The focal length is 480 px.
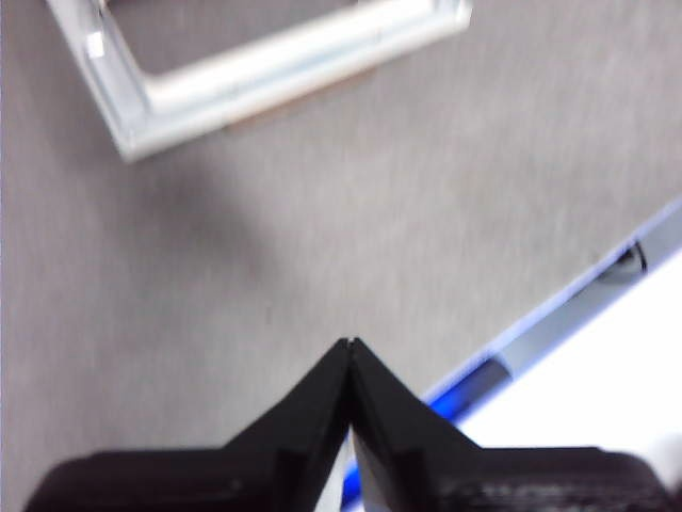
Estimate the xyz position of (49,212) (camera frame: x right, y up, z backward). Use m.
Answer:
(-0.208, 0.030, -0.337)

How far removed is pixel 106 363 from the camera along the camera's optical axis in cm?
31.7

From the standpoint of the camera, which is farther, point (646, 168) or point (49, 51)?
point (646, 168)

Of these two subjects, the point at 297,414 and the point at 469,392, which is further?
the point at 469,392

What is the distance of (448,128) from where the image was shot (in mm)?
411

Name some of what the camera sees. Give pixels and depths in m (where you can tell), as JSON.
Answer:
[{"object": "blue strip", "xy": [469, 385], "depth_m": 0.355}, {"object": "door", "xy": [159, 96]}]

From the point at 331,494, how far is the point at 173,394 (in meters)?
0.251

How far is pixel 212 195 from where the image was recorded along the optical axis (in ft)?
1.182

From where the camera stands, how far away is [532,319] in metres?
0.374

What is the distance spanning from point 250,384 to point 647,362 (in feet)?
1.014

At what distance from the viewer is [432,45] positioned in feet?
1.416

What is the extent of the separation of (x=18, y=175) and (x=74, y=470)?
359 millimetres

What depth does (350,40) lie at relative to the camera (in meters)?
0.379

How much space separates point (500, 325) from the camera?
0.368 meters

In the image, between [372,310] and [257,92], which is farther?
[257,92]

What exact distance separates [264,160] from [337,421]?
0.994ft

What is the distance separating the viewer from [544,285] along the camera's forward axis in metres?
0.383

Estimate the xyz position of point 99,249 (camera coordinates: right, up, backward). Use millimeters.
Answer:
(-172, 5, -336)
